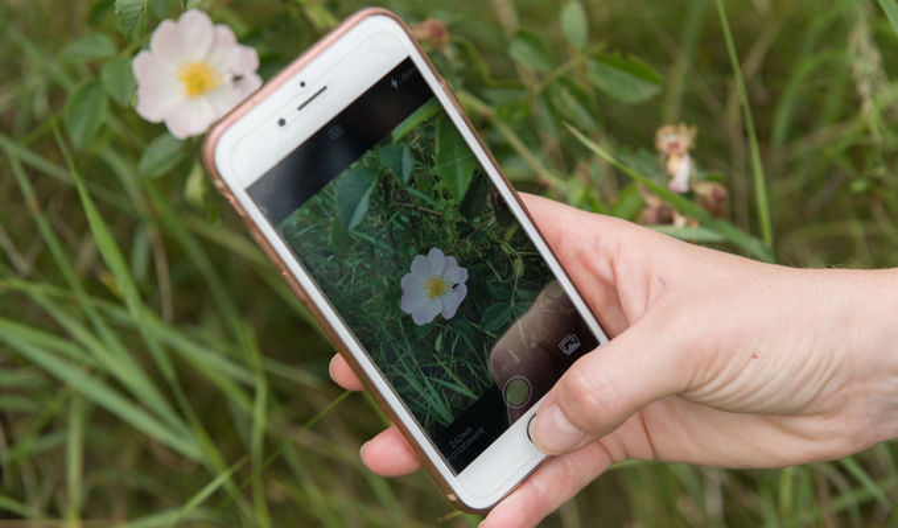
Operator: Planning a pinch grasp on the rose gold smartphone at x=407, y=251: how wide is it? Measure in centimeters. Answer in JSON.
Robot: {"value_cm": 7}
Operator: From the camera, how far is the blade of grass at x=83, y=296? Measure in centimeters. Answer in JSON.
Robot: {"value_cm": 46}
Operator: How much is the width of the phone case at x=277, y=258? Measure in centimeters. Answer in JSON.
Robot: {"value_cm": 7}
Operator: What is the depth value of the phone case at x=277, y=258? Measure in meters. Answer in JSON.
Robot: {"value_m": 0.36}
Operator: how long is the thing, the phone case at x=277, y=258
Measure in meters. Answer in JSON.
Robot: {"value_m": 0.14}
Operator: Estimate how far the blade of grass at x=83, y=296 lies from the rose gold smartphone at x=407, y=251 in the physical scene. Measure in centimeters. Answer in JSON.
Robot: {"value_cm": 15}
